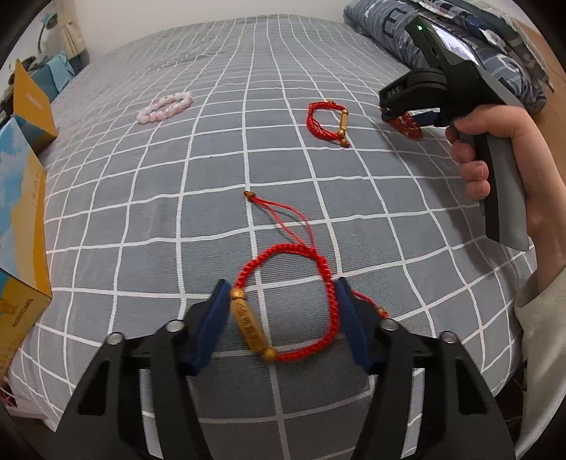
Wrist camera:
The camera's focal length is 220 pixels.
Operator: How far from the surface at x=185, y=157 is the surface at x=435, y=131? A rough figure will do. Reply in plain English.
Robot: Around 0.32 m, point to point.
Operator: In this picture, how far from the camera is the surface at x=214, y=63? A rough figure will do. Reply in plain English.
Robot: It's roughly 0.36 m from the lens.
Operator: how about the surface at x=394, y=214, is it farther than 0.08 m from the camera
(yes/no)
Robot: Yes
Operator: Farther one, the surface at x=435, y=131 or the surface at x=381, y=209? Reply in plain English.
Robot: My answer is the surface at x=435, y=131.
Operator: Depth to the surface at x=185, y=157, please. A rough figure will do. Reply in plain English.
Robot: The camera is 0.17 m from the surface at x=185, y=157.
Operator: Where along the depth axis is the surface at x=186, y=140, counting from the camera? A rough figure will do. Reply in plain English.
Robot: It's about 0.18 m away.
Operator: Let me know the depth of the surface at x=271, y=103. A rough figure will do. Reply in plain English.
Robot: Close to 0.22 m.
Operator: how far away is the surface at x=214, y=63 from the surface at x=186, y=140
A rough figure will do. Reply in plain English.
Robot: Approximately 0.34 m.
